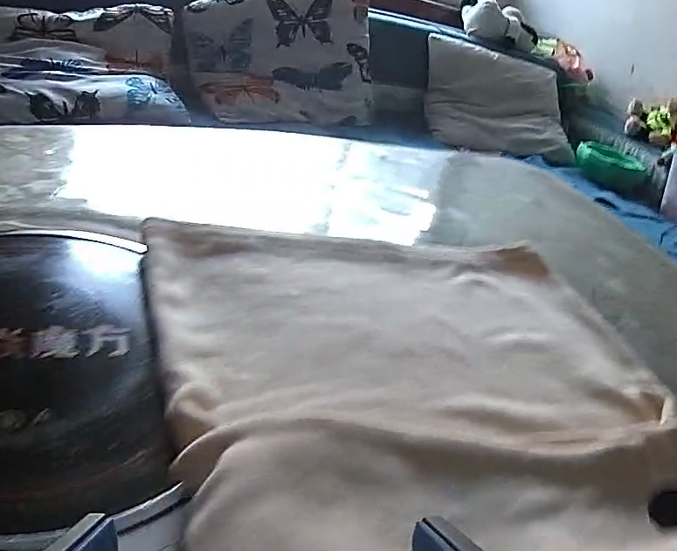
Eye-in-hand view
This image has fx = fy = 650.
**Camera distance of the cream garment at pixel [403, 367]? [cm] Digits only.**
30.9

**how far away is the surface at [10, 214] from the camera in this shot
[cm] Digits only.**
37.2

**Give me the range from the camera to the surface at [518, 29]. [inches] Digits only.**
93.6

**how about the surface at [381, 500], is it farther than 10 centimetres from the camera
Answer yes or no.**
yes

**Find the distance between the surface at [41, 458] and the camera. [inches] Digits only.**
8.5

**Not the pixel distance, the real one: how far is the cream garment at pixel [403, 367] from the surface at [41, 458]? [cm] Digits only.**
17.0

